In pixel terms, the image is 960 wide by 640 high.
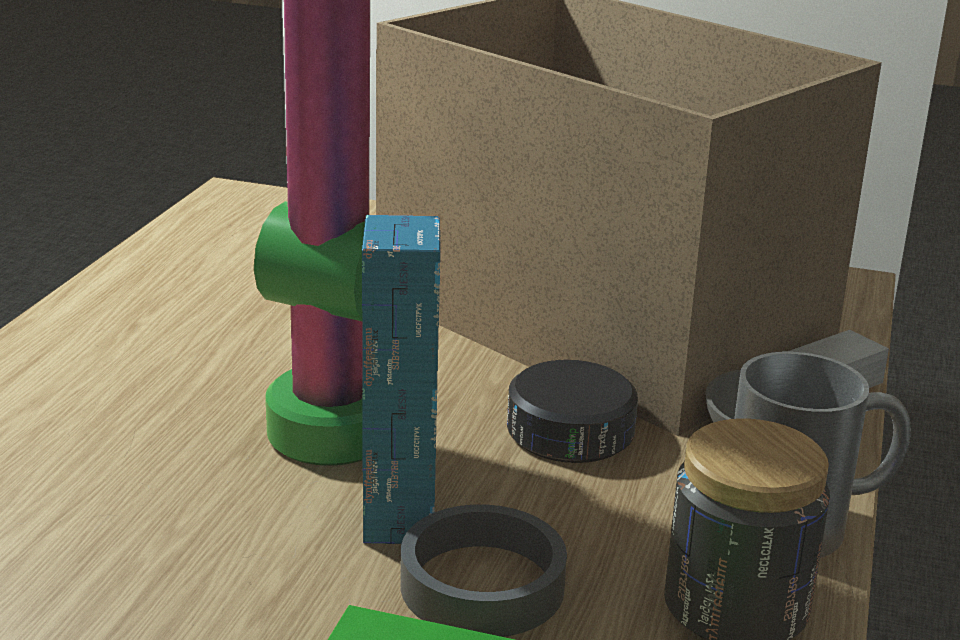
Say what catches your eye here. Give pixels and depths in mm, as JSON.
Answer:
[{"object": "jar", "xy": [747, 531], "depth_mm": 710}]

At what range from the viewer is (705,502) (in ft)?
2.364

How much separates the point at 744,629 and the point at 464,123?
0.428m

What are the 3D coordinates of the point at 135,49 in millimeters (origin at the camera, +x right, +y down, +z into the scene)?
(-1042, -818, 4285)

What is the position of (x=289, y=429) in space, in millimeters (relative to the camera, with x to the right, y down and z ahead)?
(-120, 69, 890)

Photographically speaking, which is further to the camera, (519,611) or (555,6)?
(555,6)

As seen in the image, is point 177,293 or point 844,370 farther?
point 177,293

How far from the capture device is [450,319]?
1076 mm

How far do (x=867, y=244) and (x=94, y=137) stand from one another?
2.548 meters

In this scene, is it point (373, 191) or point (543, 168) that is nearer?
point (543, 168)

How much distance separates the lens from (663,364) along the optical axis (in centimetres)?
93.7

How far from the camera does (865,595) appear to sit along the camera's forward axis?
794 millimetres

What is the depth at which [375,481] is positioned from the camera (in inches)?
31.65

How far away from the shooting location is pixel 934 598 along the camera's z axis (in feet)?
6.322

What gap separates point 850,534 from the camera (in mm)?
848

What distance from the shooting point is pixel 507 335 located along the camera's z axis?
103.6cm

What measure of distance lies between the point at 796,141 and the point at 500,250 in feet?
0.725

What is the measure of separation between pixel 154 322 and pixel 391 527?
34.4 centimetres
